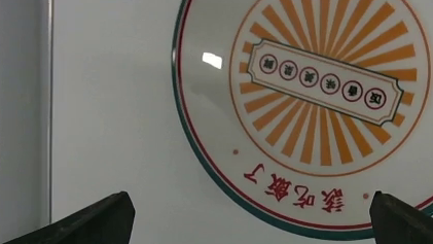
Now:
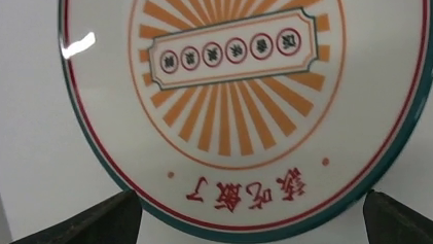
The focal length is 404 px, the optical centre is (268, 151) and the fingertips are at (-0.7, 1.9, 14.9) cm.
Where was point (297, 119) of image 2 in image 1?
[356, 156]
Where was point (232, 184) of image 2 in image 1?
[285, 180]
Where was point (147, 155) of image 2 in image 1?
[220, 128]
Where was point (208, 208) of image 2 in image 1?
[258, 190]
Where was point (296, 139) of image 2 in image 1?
[349, 169]
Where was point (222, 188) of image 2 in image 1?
[275, 179]
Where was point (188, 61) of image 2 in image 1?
[286, 71]
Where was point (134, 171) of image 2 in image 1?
[205, 136]
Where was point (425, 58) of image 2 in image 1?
out of view
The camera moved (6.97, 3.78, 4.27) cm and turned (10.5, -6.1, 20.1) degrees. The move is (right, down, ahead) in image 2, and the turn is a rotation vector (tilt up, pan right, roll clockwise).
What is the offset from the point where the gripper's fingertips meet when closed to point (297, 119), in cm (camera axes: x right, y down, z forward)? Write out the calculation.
Same point in image 1: (356, 156)
Lens distortion: small
Without the rotation = (356, 156) rotated by (-10.5, 6.1, -20.1) degrees = (412, 191)
Parallax in x = 412 - 297 = 115 px
Pixels from centre = 412 - 268 = 144 px
Depth = (focal length × move right - pixels from centre × move ahead) / parallax = (404 × 6.97 - 144 × 4.27) / 115 = (2815.88 - 614.88) / 115 = 2201 / 115 = 19.1 cm
Right of the camera = (x - centre x) × depth / focal length = (297 - 268) × 19.1 / 404 = 1.4 cm
Down from the camera = (y - centre y) × depth / focal length = (119 - 151) × 19.1 / 404 = -1.5 cm
From the fingertips = (right, down, depth) - fingertips = (1.4, -1.5, 19.1) - (-0.7, 1.9, 14.9) = (2.1, -3.4, 4.2) cm
Between the fingers? no
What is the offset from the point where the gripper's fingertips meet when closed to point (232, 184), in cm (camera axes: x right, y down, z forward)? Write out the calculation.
Same point in image 1: (285, 180)
Lens distortion: small
Without the rotation = (285, 180) rotated by (-10.5, 6.1, -20.1) degrees = (351, 240)
Parallax in x = 351 - 232 = 119 px
Pixels from centre = 351 - 268 = 83 px
Depth = (focal length × move right - pixels from centre × move ahead) / parallax = (404 × 6.97 - 83 × 4.27) / 119 = (2815.88 - 354.41) / 119 = 2461.47 / 119 = 20.7 cm
Right of the camera = (x - centre x) × depth / focal length = (232 - 268) × 20.7 / 404 = -1.8 cm
Down from the camera = (y - centre y) × depth / focal length = (184 - 151) × 20.7 / 404 = 1.7 cm
From the fingertips = (right, down, depth) - fingertips = (-1.8, 1.7, 20.7) - (-0.7, 1.9, 14.9) = (-1.1, -0.2, 5.8) cm
Between the fingers? no
